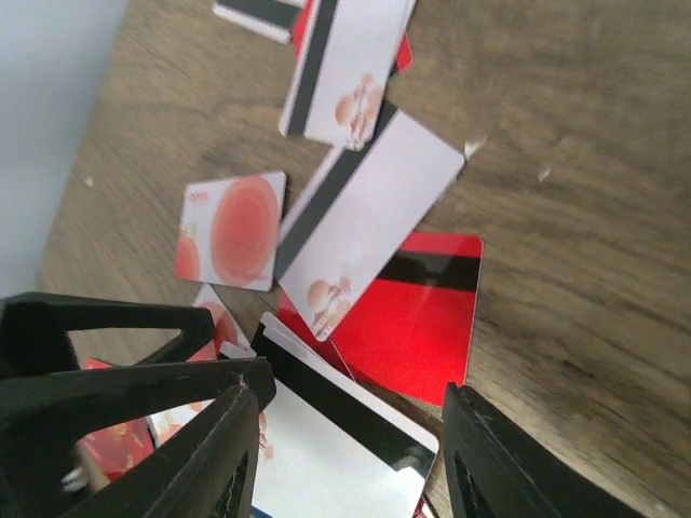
[request] From the jaws, how far left or right is the white black-striped card located at x=353, y=37? Reply in plain English.
[reply] Roughly 0.1 centimetres to the right for the white black-striped card located at x=353, y=37.
[request] Estimate how much forward motion is left before the fingertips draw level with the white black-striped card located at x=353, y=37. Tell me briefly.
[reply] 12.6 centimetres in the pointing direction.
[request] For the red VIP card located at x=402, y=339, what's the left/right correction for the gripper? Tell me briefly.
[reply] Maybe 1.8 centimetres to the right.
[request] How far must the jaws travel forward to reach the level of the red VIP card located at x=402, y=339? Tell me briefly.
[reply] Around 4.6 centimetres to go.
